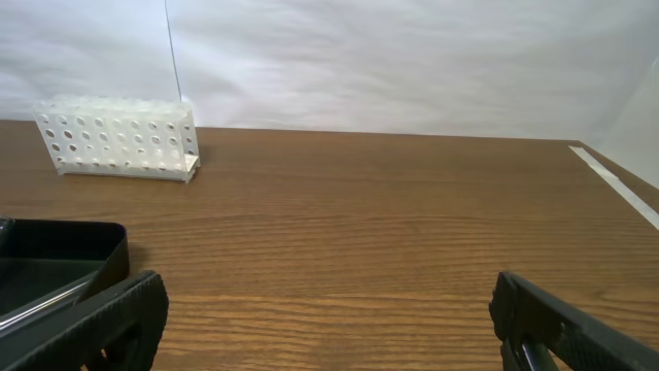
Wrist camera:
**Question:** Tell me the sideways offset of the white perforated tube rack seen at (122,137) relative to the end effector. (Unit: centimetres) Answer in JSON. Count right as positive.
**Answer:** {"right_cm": -28.4}

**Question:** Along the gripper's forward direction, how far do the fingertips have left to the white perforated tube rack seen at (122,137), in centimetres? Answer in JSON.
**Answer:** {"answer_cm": 30.5}

